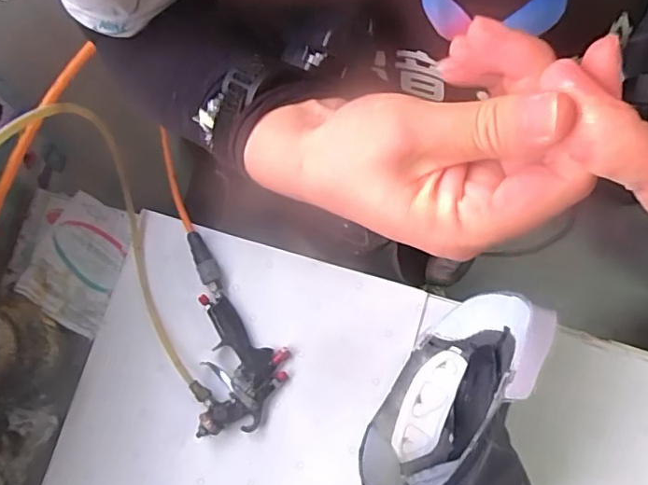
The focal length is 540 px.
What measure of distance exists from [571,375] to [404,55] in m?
0.56

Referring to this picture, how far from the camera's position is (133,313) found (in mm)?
722

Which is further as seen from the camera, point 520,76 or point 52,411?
point 52,411

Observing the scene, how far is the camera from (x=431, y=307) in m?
0.71

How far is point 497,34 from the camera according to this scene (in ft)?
0.65

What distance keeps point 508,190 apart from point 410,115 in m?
0.05

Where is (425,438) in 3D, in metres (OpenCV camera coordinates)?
(0.124, 0.244, 0.669)

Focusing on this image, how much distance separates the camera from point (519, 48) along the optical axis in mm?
198

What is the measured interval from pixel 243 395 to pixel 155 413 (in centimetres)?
12.7

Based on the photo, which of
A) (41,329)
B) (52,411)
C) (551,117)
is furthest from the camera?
(52,411)

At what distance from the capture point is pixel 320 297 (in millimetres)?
717

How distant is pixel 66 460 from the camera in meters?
0.66

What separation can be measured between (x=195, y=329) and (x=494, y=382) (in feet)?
1.21

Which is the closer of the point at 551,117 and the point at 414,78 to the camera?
the point at 551,117

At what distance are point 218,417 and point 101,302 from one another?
0.22 m

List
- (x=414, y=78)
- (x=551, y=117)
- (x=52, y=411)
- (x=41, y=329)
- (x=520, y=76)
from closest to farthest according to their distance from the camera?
1. (x=551, y=117)
2. (x=520, y=76)
3. (x=414, y=78)
4. (x=41, y=329)
5. (x=52, y=411)

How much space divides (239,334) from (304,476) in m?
0.20

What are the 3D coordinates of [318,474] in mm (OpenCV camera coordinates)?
(-7, 295, 679)

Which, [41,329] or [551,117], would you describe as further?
[41,329]

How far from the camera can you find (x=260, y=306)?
70.9 centimetres

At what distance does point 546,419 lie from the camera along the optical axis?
71.5 centimetres

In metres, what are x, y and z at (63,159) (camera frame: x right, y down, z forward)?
(-0.407, -0.130, 0.823)

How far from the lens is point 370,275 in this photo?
2.374 feet
